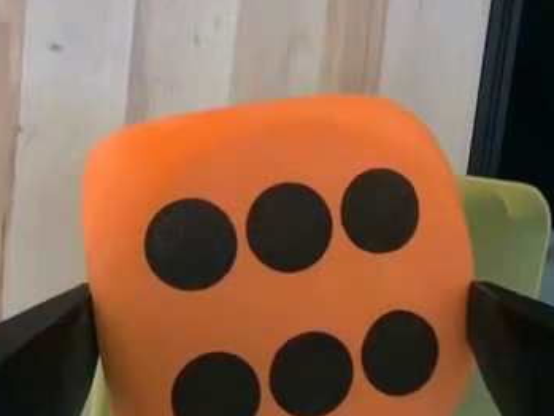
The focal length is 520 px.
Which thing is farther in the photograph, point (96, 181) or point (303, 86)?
point (303, 86)

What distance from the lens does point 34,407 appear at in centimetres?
7.5

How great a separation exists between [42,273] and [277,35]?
152 millimetres

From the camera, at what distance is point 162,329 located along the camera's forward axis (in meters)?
0.092

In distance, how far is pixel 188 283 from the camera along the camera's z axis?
0.092 metres

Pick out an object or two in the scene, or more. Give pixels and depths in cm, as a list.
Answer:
- orange-red die (277, 286): 9.6 cm

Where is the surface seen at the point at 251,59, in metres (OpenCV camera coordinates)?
(-0.012, -0.069, 0.240)

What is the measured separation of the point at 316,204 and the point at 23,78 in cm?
16.4

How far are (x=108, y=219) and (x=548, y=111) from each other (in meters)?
0.576

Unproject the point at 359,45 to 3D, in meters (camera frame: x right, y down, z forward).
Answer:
(0.041, -0.081, 0.260)

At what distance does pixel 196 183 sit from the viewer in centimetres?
9.2

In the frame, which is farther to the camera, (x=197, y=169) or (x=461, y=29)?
(x=461, y=29)

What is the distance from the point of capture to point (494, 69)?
0.954 feet

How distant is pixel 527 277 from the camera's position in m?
0.236

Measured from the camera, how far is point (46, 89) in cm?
20.9

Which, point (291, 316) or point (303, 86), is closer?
point (291, 316)

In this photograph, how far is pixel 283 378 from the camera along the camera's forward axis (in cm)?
9.7

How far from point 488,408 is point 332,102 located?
212 millimetres
